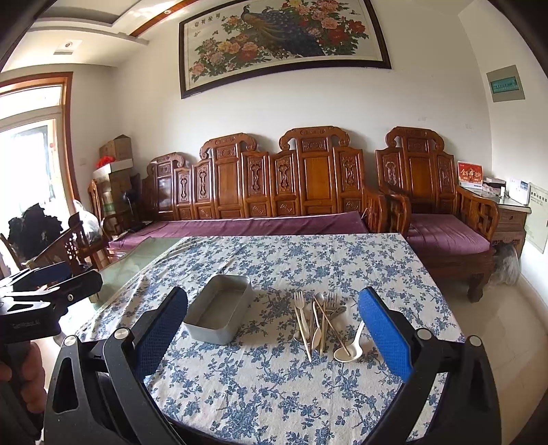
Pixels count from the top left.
camera depth of the point at x=228, y=195 (cm): 167
3D dist the blue-flowered tablecloth at x=274, y=387 to the white spoon at x=349, y=347 (cm): 17
the blue-flowered tablecloth at x=274, y=387 camera range (cm): 31
estimated depth of the empty grey metal tin at x=218, y=313 (cm): 51
